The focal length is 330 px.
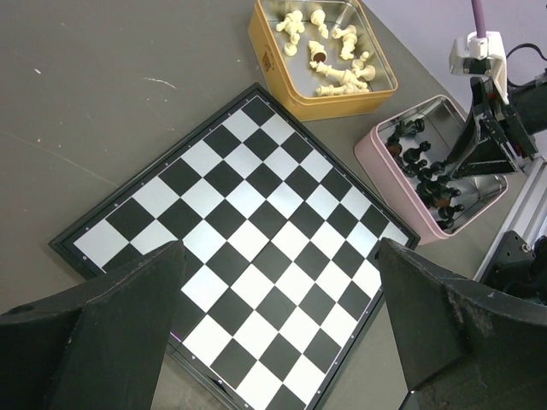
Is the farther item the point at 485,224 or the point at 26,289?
the point at 485,224

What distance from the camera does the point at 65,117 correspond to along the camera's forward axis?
0.38 m

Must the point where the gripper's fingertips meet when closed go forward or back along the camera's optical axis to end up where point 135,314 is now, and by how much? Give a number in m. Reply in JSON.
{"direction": "back", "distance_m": 0.048}

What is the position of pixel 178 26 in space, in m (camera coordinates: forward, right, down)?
(0.470, -0.142, -0.254)

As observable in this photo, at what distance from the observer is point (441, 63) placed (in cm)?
65.1

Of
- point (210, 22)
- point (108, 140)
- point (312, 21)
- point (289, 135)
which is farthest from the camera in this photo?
point (312, 21)

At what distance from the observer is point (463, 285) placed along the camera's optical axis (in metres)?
0.09

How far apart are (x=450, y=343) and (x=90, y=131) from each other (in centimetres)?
41.2

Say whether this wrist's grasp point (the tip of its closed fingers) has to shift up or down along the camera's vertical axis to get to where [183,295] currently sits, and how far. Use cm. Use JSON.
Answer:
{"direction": "down", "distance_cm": 7.2}

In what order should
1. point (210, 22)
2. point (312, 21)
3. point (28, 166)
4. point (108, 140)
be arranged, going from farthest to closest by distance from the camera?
point (312, 21) > point (210, 22) > point (108, 140) > point (28, 166)

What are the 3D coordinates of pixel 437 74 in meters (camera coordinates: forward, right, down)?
(0.663, 0.319, -0.262)

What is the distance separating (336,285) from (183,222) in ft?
0.63

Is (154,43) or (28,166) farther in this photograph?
(154,43)

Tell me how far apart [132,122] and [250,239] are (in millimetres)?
201

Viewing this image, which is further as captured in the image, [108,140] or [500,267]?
[500,267]

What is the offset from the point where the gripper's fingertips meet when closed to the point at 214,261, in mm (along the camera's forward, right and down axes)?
(211, -69, 42)

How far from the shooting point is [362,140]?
19.00 inches

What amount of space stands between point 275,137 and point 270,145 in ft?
0.05

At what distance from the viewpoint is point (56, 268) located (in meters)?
0.33

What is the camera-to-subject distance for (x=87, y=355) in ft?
0.25

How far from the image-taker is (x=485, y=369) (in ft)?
0.23

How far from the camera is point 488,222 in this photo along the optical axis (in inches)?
21.59

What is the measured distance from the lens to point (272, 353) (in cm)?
34.9

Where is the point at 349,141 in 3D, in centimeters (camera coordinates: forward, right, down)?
(50.6, 10.9, -9.7)

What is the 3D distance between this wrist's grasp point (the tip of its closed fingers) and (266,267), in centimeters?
23.4

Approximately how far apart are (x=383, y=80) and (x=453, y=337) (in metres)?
0.51

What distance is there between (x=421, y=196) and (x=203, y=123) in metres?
0.34
